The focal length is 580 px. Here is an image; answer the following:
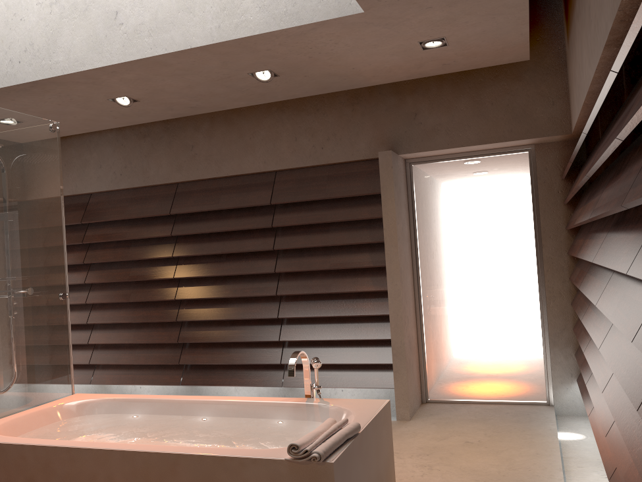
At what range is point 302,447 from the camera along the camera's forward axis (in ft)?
7.11

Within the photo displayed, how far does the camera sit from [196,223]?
16.9ft

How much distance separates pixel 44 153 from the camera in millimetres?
3568

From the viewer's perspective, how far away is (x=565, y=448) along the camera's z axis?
146 inches

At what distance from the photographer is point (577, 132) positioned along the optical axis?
4.11 meters

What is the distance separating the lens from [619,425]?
2.04 m

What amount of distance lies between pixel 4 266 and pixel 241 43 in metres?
1.82

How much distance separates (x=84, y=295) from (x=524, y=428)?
4.04 m

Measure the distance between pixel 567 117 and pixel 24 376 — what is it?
3.90m

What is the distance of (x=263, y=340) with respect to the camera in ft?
16.0

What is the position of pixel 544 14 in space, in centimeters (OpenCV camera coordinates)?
(161, -163, 420)

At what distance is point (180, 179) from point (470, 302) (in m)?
2.74

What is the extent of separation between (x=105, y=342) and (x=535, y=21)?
14.9 ft

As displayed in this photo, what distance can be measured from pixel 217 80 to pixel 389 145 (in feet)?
4.66

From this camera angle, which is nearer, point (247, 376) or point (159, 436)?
point (159, 436)

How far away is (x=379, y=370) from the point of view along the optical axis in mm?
4608

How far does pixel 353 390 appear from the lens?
189 inches

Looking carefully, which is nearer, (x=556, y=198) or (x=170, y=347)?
(x=556, y=198)

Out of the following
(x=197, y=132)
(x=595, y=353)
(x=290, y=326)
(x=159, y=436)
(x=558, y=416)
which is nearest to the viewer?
(x=159, y=436)

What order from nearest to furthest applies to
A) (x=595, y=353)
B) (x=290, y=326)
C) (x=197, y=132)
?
(x=595, y=353) < (x=290, y=326) < (x=197, y=132)

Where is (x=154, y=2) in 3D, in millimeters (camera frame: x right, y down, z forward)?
(-987, -1408, 3475)

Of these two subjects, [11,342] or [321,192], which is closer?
[11,342]

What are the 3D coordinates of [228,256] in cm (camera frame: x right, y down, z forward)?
(-81, 14, 509)
